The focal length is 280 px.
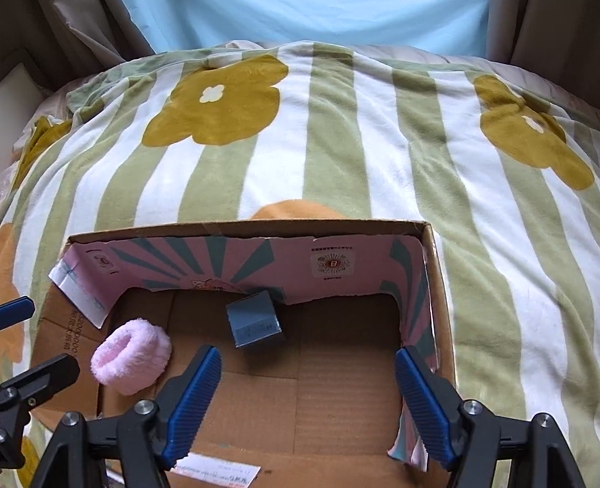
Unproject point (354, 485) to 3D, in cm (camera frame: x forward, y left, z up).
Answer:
(11.0, -3.0, -13.4)

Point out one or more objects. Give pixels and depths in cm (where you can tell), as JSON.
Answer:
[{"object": "pale blue curtain", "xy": [337, 8]}, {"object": "cardboard box", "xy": [437, 286], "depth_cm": 13.6}]

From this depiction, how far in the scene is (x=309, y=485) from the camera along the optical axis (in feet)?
0.371

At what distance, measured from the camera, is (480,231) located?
0.269 meters

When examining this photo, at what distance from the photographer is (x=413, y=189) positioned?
309 millimetres

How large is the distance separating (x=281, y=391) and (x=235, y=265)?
11.1cm

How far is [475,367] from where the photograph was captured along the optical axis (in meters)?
0.186

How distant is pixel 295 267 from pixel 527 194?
0.325 metres

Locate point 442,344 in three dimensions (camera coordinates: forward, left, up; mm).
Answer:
(120, -72, -49)

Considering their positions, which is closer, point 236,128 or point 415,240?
point 415,240

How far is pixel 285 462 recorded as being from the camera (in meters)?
0.148

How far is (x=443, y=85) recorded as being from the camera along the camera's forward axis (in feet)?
1.278

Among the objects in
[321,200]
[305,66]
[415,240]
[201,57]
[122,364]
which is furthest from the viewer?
[201,57]

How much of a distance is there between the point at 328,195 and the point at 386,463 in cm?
25.2

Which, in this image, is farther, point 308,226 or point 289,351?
point 289,351

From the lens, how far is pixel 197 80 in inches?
17.95

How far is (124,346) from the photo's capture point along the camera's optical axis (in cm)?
19.8

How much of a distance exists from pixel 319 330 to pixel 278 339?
0.036 meters
